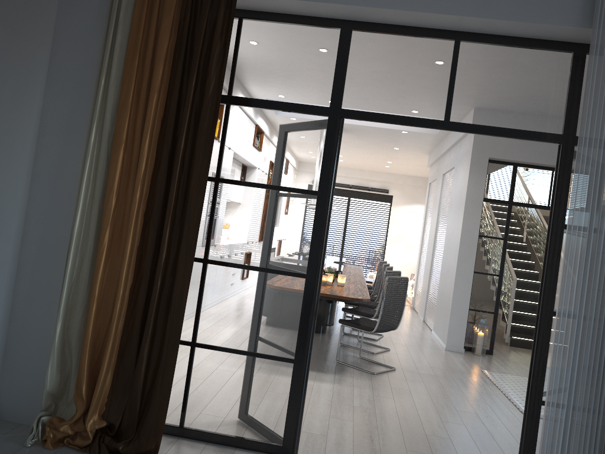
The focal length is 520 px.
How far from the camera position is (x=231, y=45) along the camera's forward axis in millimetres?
3318

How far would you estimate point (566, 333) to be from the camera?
9.25 ft

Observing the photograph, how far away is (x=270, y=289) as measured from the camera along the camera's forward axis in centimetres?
323

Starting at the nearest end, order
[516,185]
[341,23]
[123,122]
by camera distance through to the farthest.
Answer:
[123,122] < [341,23] < [516,185]

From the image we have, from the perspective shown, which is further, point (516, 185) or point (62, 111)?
point (516, 185)

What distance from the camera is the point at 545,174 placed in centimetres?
732

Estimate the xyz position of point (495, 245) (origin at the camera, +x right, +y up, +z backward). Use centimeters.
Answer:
(271, -45, -734)

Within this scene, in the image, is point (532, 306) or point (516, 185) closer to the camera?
point (516, 185)

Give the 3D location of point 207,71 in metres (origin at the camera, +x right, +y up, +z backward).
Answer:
(-0.54, 0.80, -2.96)

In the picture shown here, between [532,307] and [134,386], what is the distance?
7.87 m

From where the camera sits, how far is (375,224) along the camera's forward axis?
52.5 ft

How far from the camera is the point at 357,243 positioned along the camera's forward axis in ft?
52.6

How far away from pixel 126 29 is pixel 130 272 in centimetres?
144

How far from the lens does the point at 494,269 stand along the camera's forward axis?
24.0ft

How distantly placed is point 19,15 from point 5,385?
2.15m

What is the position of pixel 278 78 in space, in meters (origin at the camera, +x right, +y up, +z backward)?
(-0.15, 0.84, -3.28)

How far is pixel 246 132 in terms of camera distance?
3.29 m

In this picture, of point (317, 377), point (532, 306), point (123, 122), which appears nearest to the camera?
point (123, 122)

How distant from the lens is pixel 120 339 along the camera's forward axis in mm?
2984

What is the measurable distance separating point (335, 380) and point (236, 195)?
98.3 inches

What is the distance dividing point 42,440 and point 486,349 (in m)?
5.97

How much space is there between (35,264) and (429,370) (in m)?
4.33

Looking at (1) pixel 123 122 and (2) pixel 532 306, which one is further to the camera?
(2) pixel 532 306
